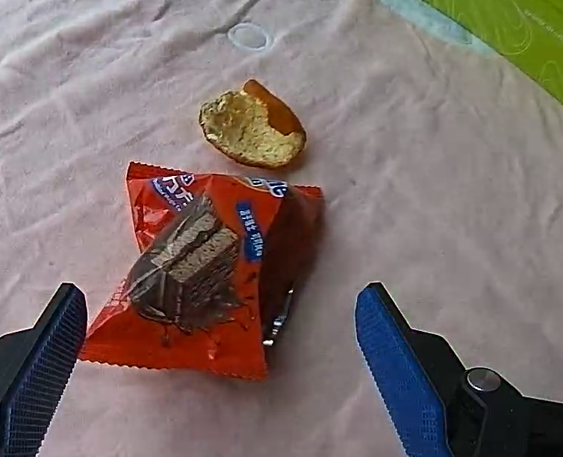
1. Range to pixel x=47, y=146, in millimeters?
Pixel x=47, y=146 has a depth from the camera of 196 mm.
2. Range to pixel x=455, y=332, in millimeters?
Pixel x=455, y=332 has a depth from the camera of 187 mm.
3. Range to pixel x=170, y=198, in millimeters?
Pixel x=170, y=198 has a depth from the camera of 172 mm.
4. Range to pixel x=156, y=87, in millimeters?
Pixel x=156, y=87 has a depth from the camera of 224 mm.
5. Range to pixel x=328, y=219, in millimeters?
Pixel x=328, y=219 has a depth from the camera of 203 mm.
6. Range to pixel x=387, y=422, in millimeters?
Pixel x=387, y=422 has a depth from the camera of 166 mm.
